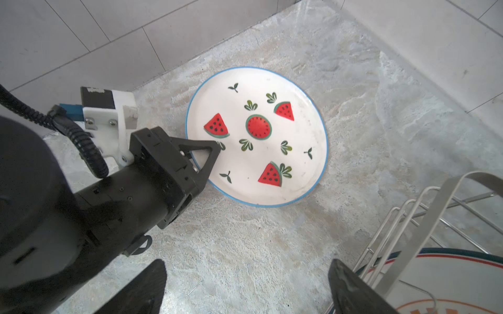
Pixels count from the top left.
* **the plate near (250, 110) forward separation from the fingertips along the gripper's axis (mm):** 221
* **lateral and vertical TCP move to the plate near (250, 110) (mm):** 16 to the right, then 40 up
